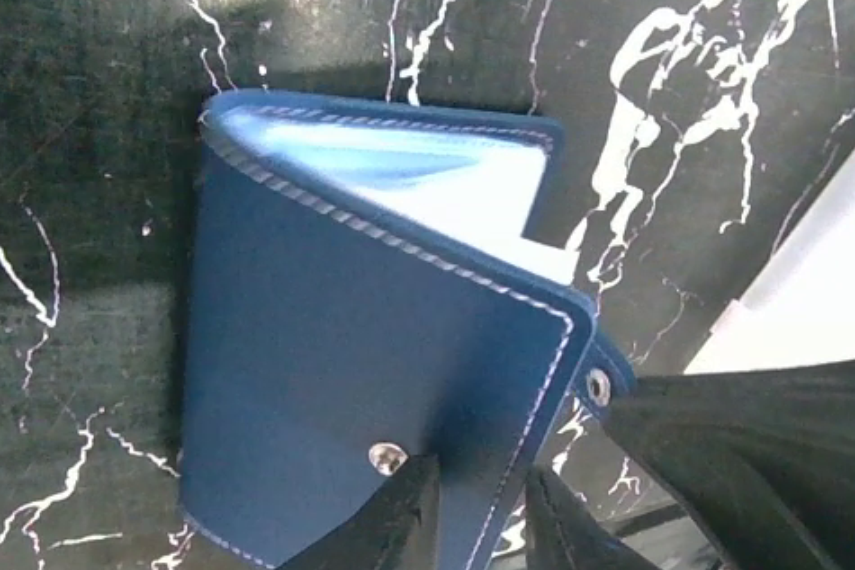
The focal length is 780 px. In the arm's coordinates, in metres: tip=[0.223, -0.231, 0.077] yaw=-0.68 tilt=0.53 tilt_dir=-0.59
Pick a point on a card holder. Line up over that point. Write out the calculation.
Card holder: pixel (395, 340)
Going straight down, the gripper lands at: (477, 475)
Gap right in the picture ≈ -0.006 m
Gap up in the picture ≈ 0.023 m
Picture right, in the arm's axes = (cos(yaw), sin(yaw)) = (cos(-0.68), sin(-0.68)) = (0.778, -0.629)
Picture up, in the arm's axes = (-sin(yaw), cos(yaw)) = (0.629, 0.778)
Move = gap right × picture right + gap up × picture up = -0.006 × (0.778, -0.629) + 0.023 × (0.629, 0.778) = (0.010, 0.022) m
Target = tip + move = (0.223, -0.231) + (0.010, 0.022) = (0.233, -0.209) m
Distance to move = √(0.010² + 0.022²) = 0.024 m
Lined up already (within 0.02 m)? 0.024 ≥ 0.02, so no
